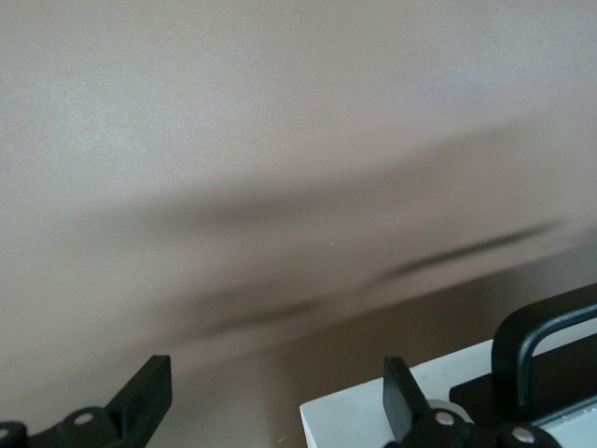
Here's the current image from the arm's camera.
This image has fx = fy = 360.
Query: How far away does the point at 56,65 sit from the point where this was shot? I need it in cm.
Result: 20.4cm, roughly.
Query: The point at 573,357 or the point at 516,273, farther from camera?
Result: The point at 516,273 is the more distant one.
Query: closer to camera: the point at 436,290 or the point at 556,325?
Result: That would be the point at 556,325.
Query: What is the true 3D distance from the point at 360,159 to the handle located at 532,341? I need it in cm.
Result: Roughly 16.5cm.
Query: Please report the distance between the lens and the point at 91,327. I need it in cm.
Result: That's 23.3cm.
